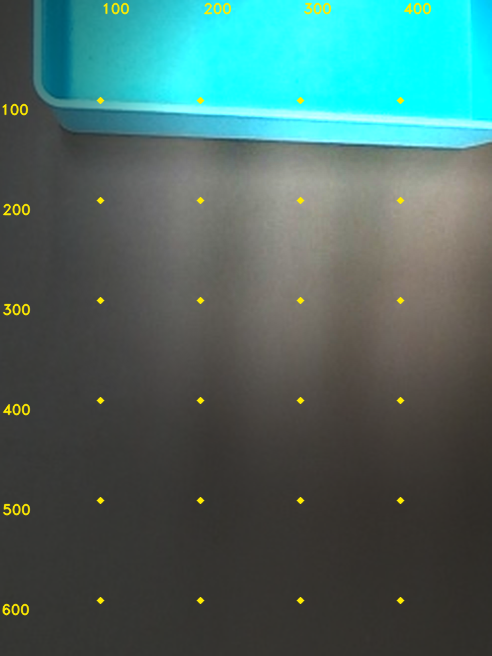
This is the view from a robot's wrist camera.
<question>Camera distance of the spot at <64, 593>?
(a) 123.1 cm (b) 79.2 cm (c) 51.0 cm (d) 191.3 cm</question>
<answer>c</answer>
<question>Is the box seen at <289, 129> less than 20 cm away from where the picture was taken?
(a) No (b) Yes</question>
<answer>a</answer>
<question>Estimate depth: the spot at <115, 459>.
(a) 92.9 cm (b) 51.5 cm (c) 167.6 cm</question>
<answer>b</answer>
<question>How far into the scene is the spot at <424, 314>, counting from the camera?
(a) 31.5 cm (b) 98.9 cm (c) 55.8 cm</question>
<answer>c</answer>
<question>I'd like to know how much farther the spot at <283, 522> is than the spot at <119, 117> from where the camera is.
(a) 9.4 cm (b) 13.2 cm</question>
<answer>a</answer>
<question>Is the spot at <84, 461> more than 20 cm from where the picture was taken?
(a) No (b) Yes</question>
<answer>b</answer>
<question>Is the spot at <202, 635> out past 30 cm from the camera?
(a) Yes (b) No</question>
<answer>a</answer>
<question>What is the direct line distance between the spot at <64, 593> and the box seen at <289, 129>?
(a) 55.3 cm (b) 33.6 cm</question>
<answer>b</answer>
